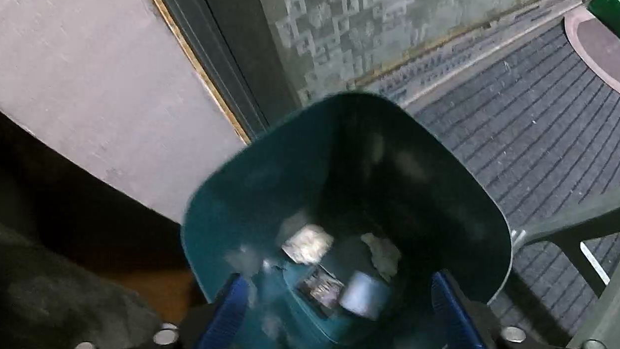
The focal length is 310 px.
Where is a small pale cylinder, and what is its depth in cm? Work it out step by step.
Pixel: (362, 293)
Endpoints: (355, 314), (374, 277)
Apparent span = sqrt((374 - 355)^2 + (314 - 277)^2) = 42 px
Real span: about 6.1 cm
Distance from the camera = focal length * real span / apparent span = 310 * 6.1 / 42 = 45.0 cm
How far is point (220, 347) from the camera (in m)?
0.08
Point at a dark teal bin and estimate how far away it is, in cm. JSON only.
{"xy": [289, 166], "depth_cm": 31.3}
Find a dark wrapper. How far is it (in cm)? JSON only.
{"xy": [320, 285], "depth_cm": 45.2}
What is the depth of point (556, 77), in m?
0.59
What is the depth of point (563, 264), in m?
0.44
